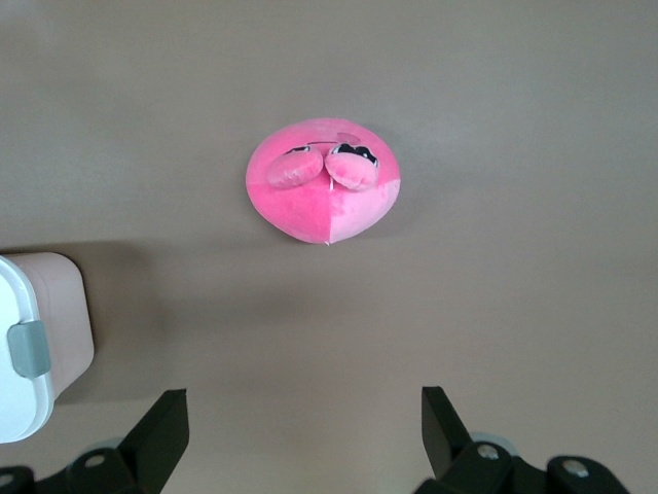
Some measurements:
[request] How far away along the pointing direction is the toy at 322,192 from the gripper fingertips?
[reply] 27.7 centimeters
